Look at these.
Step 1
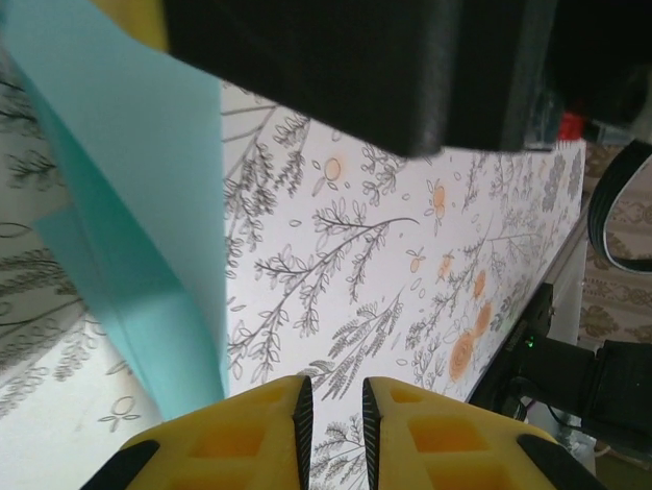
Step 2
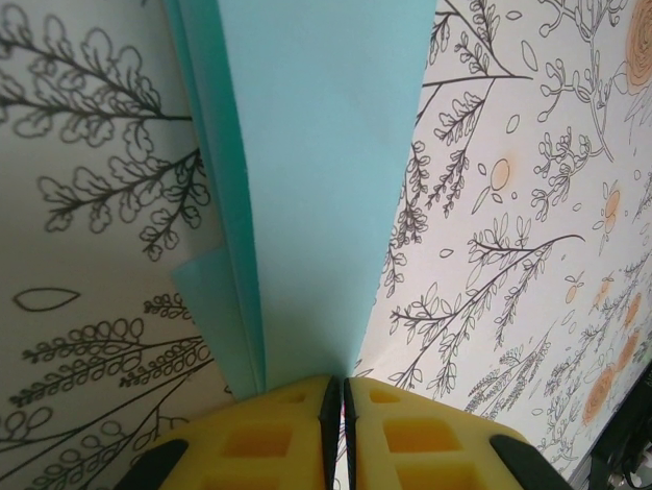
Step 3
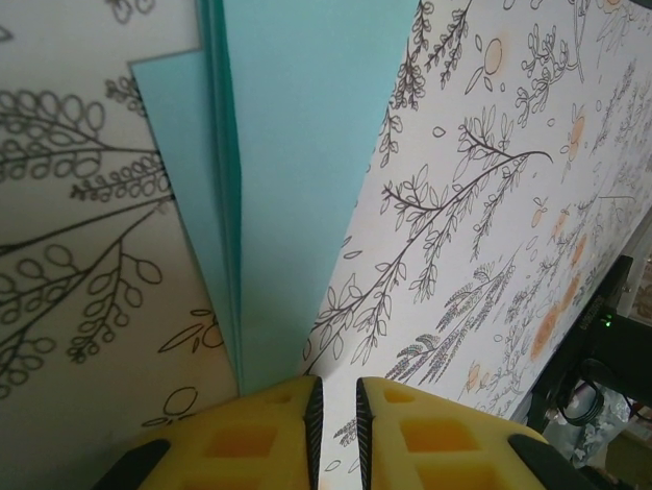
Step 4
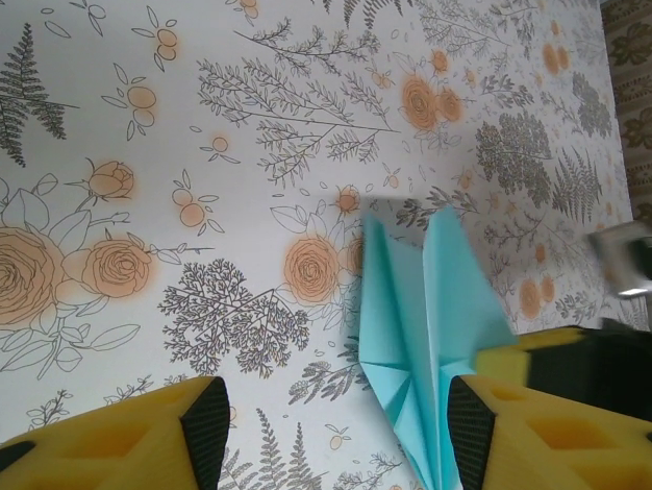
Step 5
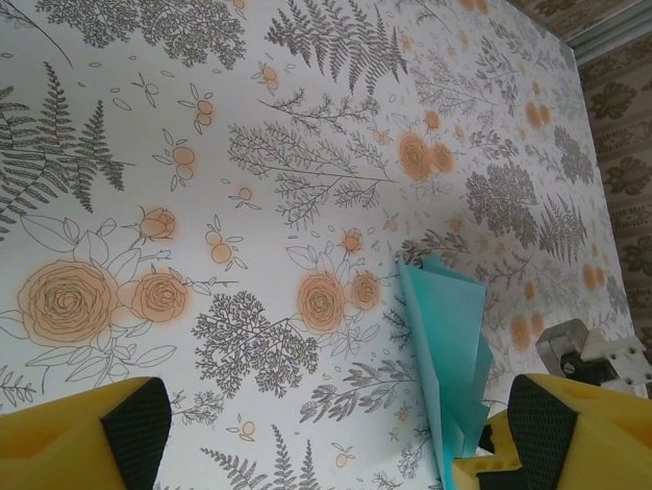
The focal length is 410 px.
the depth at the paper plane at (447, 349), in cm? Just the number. 31.1
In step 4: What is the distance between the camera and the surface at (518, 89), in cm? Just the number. 43.2
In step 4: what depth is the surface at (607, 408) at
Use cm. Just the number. 21.0
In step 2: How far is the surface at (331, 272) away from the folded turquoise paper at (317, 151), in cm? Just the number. 2.4
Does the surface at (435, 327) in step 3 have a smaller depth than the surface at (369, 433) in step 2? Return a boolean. false
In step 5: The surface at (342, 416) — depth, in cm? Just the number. 27.2
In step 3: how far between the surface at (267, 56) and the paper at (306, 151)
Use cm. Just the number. 1.7
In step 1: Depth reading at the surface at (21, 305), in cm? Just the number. 9.4
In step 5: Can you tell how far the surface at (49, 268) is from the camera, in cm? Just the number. 19.0
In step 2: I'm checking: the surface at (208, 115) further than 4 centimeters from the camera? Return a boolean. true
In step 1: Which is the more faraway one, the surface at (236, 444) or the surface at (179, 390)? surface at (179, 390)
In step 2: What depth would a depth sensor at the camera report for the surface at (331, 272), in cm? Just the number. 7.9
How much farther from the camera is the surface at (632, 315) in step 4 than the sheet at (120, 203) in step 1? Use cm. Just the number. 45.8
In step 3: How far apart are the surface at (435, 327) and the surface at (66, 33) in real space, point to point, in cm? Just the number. 12.3
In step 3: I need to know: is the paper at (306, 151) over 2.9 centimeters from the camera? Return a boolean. true
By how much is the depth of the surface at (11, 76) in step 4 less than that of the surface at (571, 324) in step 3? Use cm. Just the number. 15.2
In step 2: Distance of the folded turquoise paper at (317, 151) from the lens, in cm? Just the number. 6.9
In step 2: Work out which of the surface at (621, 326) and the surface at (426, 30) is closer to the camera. surface at (426, 30)
